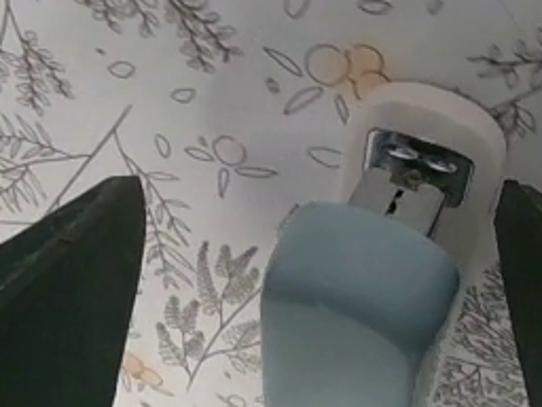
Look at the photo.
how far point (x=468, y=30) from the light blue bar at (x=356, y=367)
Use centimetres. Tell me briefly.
The straight-line distance between point (x=468, y=30) and the light blue bar at (x=356, y=367) is 6.0 cm.
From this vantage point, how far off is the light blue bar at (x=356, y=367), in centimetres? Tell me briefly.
The light blue bar at (x=356, y=367) sits 14.1 cm from the camera.
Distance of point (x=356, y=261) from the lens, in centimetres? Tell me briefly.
The distance from the camera to point (x=356, y=261) is 13.5 cm.
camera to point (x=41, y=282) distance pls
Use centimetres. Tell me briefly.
Point (x=41, y=282) appears at a camera distance of 10.1 cm.
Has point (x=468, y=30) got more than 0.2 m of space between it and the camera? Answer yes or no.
No
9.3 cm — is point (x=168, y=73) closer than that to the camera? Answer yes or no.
No
